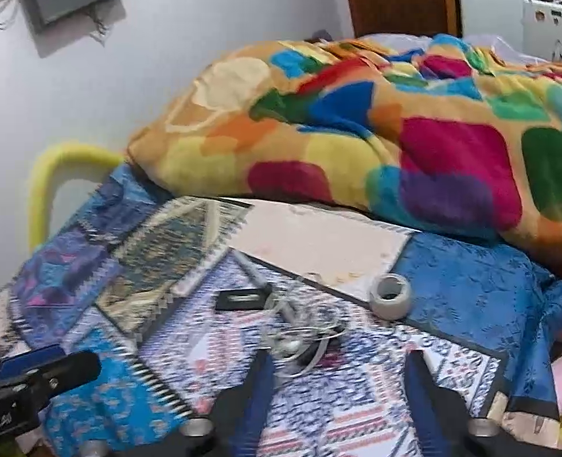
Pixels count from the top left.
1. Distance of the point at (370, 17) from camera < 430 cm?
Yes.
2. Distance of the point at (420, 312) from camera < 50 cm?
Yes.
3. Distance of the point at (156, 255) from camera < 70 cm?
Yes.
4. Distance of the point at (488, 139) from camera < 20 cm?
No.
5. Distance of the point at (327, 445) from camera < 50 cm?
Yes.
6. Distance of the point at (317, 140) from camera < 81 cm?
Yes.
